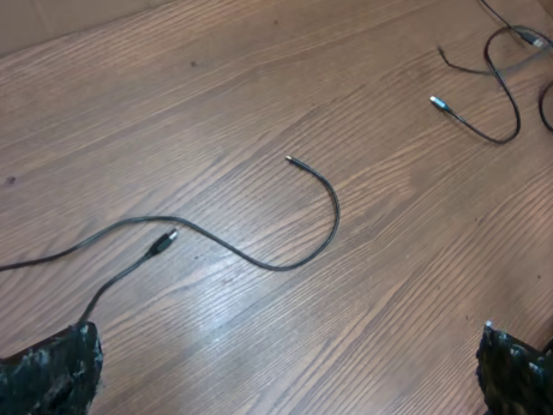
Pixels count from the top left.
**Quick check: how far is the surface at (156,372) from the surface at (79,168)? A rough figure will do. Don't use digits.**
Twenty-seven centimetres.

**For this photo, is the surface at (178,62) or the surface at (156,372) closer to the camera?**
The surface at (156,372).

**From the surface at (106,228), how far is the surface at (506,403)? A rough figure will do. Don't use digits.**
Forty-eight centimetres.

**The surface at (52,348) is how far from the camera? A rough figure will do. Don't use digits.**
Eight centimetres.

**What's the straight distance from the surface at (203,403) over to the surface at (52,348)? A rough figure will do. Don't use digits.**
Forty-two centimetres.

**The surface at (506,403) is how far from the camera? A rough figure will do. Don't use digits.**
Eight centimetres.

**Let me know the depth of the surface at (106,228). A rough figure will do. Don't use digits.**
Forty-eight centimetres.

